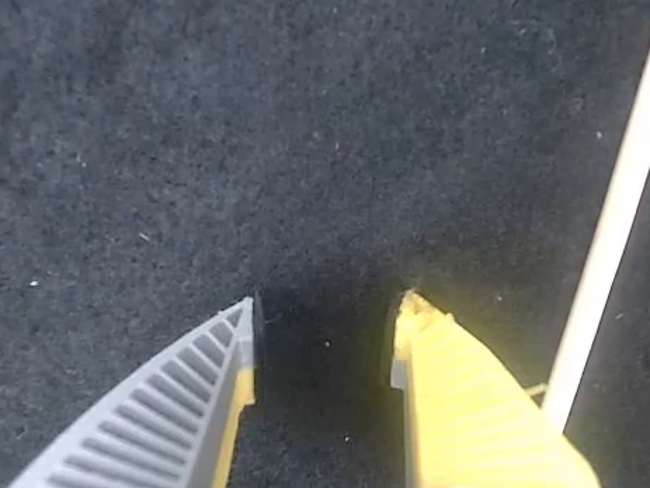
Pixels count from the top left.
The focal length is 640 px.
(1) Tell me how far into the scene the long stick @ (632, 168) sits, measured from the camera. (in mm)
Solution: 119
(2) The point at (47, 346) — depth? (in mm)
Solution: 128
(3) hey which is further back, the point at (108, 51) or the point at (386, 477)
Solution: point at (386, 477)
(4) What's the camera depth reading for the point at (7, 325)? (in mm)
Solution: 127
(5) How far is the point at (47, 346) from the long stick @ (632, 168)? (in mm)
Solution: 118
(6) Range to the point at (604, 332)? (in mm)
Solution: 132
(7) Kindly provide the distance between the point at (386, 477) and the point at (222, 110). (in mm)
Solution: 85
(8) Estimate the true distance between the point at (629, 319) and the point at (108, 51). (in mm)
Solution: 113
